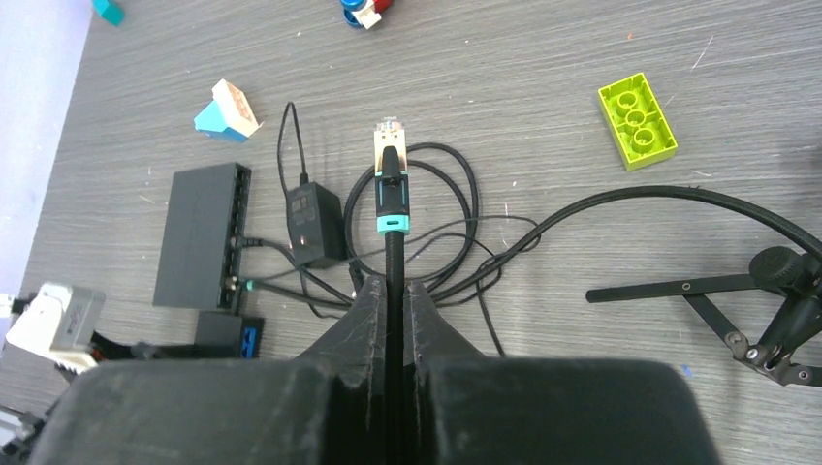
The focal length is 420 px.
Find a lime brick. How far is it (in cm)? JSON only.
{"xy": [636, 121], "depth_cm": 31.2}
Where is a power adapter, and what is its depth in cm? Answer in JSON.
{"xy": [311, 224], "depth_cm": 36.8}
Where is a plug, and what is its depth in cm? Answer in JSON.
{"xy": [392, 169], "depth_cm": 14.4}
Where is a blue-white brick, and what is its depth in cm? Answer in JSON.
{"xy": [227, 109], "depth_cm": 47.0}
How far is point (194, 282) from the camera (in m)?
0.445
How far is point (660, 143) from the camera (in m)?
0.302
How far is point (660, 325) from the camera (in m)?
0.286
